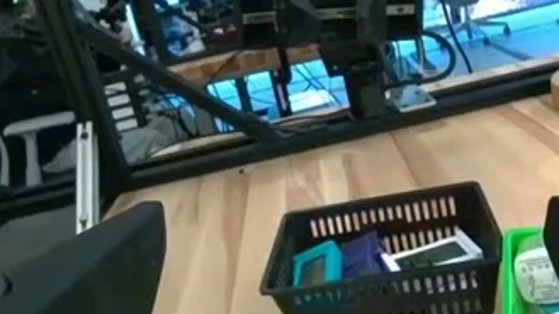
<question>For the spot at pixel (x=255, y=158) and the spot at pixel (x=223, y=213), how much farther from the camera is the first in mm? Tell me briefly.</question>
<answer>136 mm farther.</answer>
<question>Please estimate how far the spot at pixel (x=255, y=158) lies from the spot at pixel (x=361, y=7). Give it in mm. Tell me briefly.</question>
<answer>About 302 mm, straight-line.</answer>
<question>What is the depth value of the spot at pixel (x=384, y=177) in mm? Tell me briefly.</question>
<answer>Estimated at 604 mm.</answer>
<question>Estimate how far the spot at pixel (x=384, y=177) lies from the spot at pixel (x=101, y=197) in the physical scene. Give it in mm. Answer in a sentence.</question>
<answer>It's about 378 mm.</answer>
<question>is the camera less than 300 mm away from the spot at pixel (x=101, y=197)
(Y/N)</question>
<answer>N</answer>
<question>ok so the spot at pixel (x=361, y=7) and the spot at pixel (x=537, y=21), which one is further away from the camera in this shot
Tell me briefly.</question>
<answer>Looks like the spot at pixel (x=537, y=21).</answer>
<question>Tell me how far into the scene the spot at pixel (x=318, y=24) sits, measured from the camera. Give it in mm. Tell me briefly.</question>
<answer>517 mm.</answer>
